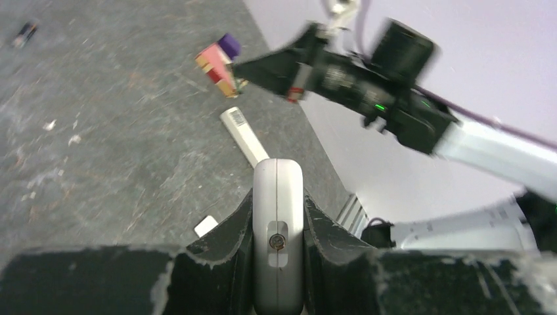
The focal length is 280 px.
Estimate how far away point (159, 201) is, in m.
0.350
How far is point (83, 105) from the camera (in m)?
0.323
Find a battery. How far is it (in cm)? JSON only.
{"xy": [27, 31], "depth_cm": 30.5}
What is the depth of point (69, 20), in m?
0.351
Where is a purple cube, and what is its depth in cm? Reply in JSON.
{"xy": [228, 44], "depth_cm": 57.2}
